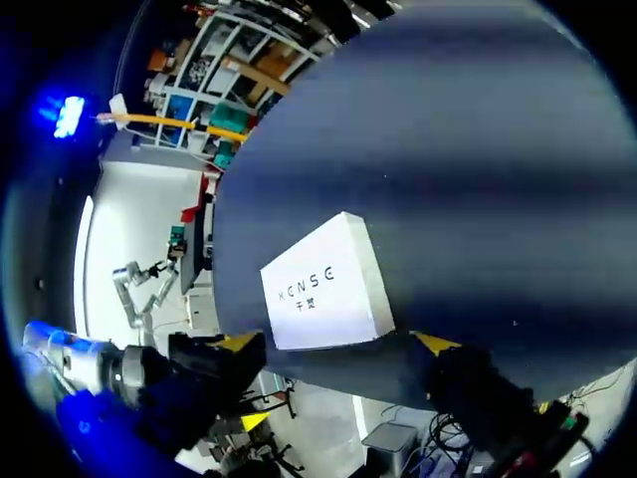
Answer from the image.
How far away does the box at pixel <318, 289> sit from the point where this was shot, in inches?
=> 10.1 in
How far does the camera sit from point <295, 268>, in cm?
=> 29.3 cm
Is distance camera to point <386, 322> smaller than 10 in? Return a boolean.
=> true
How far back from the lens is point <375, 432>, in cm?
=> 77.8 cm
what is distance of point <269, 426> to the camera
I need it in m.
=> 2.045 m
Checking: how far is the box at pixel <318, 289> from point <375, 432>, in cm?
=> 105.2 cm
